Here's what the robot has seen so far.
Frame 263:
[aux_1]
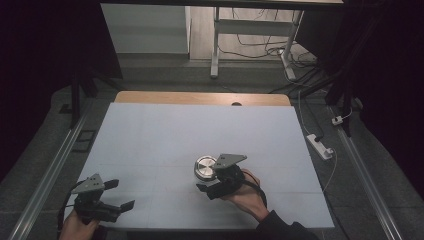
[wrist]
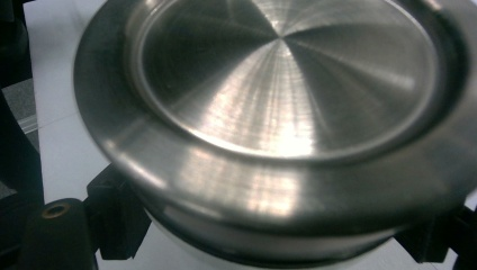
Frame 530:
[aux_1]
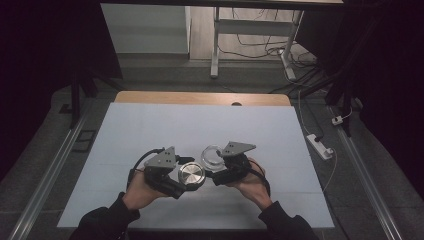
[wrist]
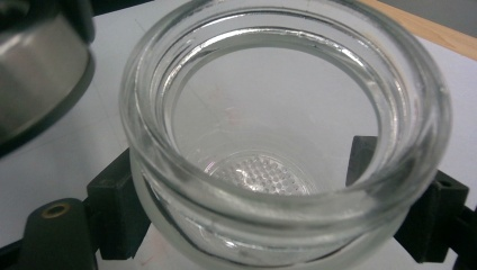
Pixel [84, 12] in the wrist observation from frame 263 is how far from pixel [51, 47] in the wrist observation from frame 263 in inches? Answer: 3.0
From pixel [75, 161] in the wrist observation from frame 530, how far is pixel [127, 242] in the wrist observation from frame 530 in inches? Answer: 7.7
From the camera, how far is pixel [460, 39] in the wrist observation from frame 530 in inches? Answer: 13.3
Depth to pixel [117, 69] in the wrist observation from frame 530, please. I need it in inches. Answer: 12.2
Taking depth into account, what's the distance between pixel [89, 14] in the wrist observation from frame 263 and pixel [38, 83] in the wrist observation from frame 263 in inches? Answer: 5.1
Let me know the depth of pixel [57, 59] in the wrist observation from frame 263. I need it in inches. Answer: 10.6
